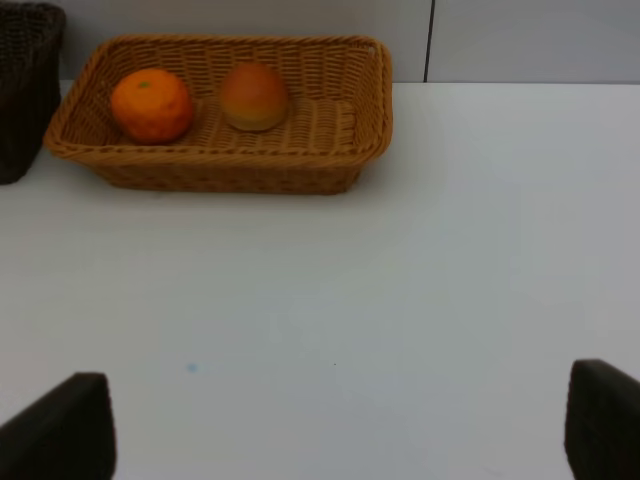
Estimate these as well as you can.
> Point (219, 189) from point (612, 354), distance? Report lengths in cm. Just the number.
34
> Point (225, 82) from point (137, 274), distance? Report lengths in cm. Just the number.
21
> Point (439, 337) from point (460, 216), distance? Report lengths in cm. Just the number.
13
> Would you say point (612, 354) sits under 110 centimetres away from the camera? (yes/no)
Yes.
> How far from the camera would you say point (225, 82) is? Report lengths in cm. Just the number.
59
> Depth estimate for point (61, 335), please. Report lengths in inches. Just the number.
18
